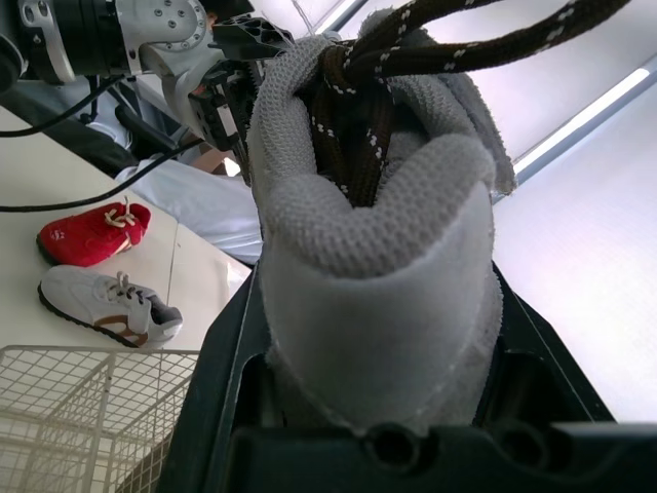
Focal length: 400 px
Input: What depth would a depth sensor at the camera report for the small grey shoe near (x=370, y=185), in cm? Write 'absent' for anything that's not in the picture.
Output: approximately 6.9 cm
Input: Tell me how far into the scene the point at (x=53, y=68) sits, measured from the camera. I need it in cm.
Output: approximately 27.3 cm
